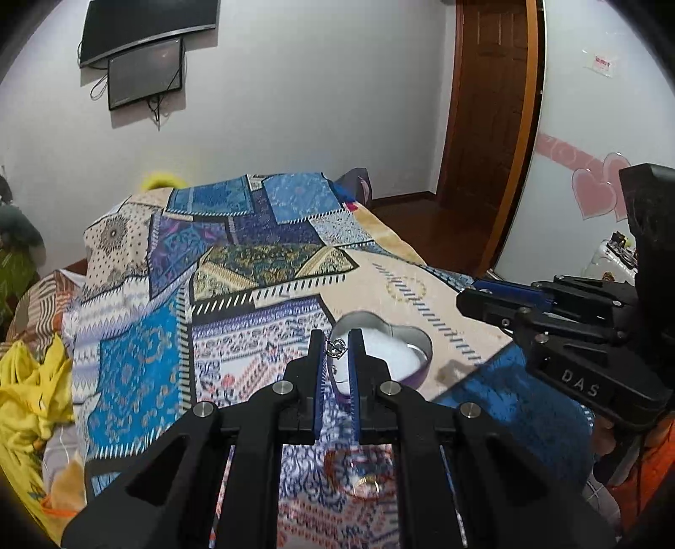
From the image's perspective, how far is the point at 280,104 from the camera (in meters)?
1.189

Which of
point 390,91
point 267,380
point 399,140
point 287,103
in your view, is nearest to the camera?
point 267,380

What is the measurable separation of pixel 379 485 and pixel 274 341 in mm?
188

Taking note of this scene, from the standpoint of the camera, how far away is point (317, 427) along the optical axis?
0.070 metres

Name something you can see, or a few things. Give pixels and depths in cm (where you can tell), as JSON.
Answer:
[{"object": "gold ring", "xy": [365, 490]}, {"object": "small silver ring", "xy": [337, 347]}, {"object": "red beaded bracelet", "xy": [337, 465]}, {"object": "heart-shaped purple tin", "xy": [405, 355], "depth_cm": 23.6}, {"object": "patchwork bedspread", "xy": [139, 372], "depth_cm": 22.3}]

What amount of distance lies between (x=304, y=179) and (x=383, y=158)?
1.220 meters

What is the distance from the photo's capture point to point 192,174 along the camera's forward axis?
1.163 m

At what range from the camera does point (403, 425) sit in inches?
2.44

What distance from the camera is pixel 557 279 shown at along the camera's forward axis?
0.445ft

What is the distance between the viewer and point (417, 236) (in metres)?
1.728

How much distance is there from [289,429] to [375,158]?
1.892 metres

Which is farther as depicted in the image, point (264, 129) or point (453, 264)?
point (453, 264)

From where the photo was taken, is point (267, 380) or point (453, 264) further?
point (453, 264)

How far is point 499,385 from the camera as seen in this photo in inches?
7.84

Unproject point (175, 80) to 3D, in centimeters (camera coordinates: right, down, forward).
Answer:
(-75.4, -88.9, 77.4)

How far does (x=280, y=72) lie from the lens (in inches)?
41.92

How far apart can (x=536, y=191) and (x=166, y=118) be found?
70.22 inches

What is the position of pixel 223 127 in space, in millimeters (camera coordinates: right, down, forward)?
(-596, -755, 1109)
